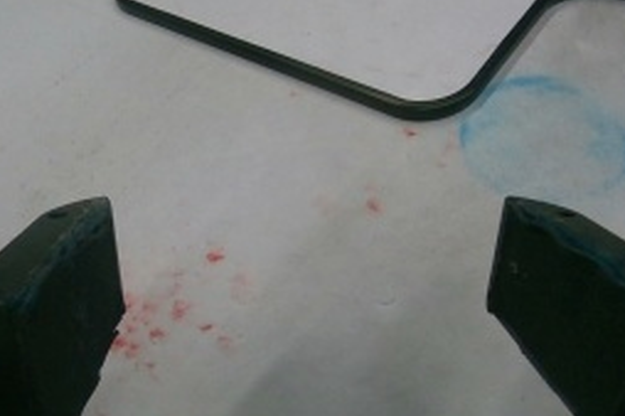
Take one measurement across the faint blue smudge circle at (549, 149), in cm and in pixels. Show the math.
Real size ≈ 4.4 cm
Edge pixels: (482, 99), (604, 191)
Apparent size = √((604 - 482)² + (191 - 99)²) = 153 px
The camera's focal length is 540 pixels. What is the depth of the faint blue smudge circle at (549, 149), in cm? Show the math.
Depth = focal length · real size / apparent size = 540 · 4.4 / 153 = 15.5 cm
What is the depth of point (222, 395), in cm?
12.7
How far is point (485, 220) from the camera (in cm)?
14.0
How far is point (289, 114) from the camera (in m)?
0.17
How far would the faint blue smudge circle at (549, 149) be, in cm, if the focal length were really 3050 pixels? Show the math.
Depth = focal length · real size / apparent size = 3050 · 4.4 / 153 = 87.7 cm
